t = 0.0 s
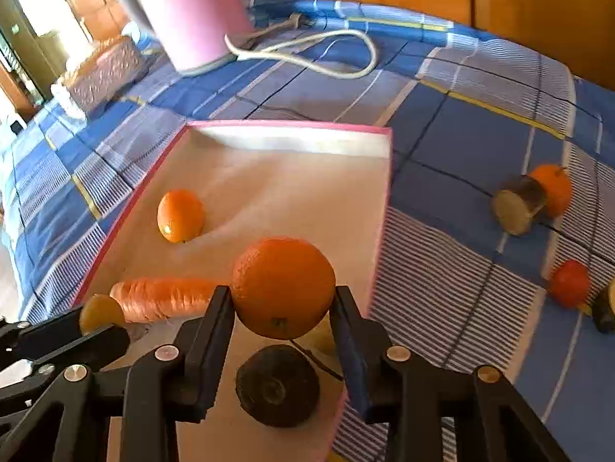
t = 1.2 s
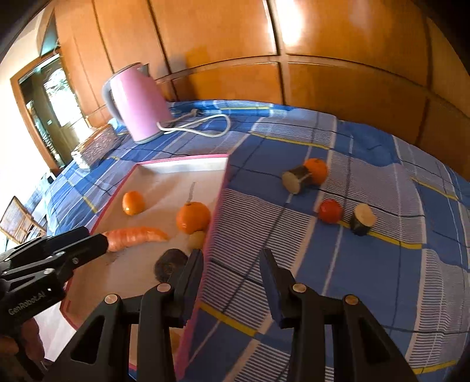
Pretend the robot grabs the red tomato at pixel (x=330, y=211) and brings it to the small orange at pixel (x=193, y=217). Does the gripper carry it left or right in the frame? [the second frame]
left
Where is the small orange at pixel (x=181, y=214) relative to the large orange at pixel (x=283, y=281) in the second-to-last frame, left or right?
left
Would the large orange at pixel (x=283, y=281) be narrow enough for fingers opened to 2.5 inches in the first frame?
yes
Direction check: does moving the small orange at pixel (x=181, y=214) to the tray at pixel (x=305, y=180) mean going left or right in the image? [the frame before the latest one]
right
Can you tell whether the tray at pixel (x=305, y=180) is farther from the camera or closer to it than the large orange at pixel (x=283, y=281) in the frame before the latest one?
farther
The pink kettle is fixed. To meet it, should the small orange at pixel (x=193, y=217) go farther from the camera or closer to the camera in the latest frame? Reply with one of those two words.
farther
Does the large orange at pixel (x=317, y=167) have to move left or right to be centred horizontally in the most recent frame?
left
